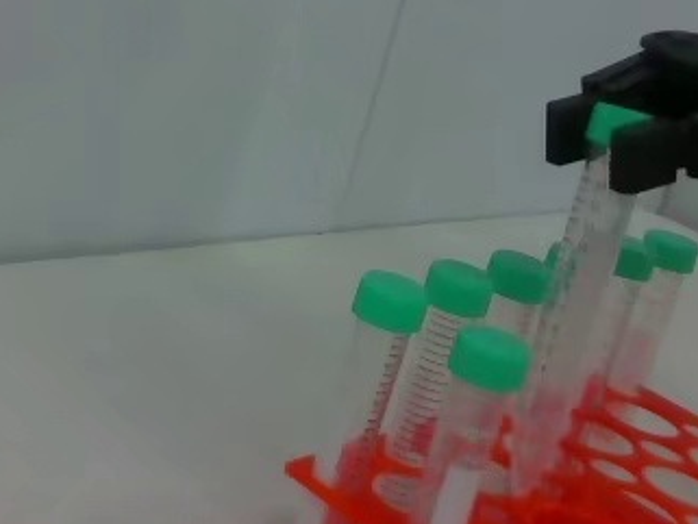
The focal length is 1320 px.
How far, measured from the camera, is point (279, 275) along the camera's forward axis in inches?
27.97

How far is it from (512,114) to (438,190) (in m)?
0.074

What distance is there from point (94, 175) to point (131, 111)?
0.118 ft

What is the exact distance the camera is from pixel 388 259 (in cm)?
78.4

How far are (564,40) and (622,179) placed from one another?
1.579 feet

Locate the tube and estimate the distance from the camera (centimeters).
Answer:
[572,294], 44.8 centimeters

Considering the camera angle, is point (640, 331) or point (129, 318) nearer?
point (640, 331)

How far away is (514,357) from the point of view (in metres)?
0.367

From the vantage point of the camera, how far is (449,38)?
795 mm

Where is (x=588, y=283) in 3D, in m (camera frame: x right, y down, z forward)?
(0.078, 0.007, 0.447)

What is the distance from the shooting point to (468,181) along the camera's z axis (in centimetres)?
87.9

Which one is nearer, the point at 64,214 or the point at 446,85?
the point at 64,214

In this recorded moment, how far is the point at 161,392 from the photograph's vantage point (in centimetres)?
54.9

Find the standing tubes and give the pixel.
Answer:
(433,340)

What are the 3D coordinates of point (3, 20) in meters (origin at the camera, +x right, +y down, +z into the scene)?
(-0.150, -0.105, 0.562)

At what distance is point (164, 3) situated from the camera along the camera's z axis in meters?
0.622

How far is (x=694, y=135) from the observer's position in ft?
1.389

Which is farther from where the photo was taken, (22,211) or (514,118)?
(514,118)

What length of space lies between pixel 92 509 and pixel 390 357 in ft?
0.429
